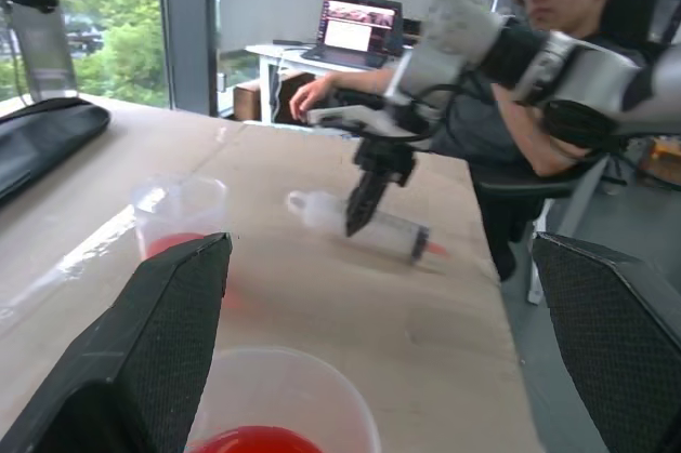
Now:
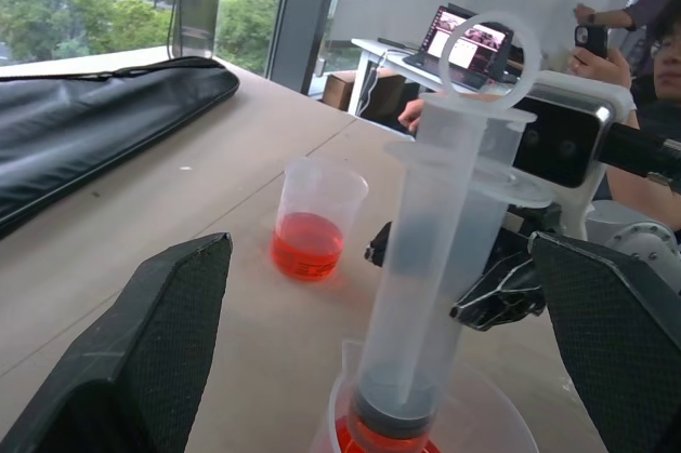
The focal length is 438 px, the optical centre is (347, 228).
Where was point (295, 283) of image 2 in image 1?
hidden
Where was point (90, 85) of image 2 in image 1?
out of view
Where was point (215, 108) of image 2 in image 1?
[86, 147]
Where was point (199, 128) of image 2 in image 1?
[66, 172]
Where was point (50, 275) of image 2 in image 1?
out of view
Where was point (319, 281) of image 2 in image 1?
hidden
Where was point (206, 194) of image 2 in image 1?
[72, 240]
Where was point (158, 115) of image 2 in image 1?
[9, 169]
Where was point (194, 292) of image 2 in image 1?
on the gripper
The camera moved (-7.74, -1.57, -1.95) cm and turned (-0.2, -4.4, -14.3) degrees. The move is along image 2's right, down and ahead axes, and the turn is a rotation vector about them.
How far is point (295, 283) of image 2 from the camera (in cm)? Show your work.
In image 1: hidden, so can't triangulate
Depth by eye: about 37.8 cm
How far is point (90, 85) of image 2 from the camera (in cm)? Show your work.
In image 1: out of view, so can't triangulate
Depth by eye: about 50.1 cm
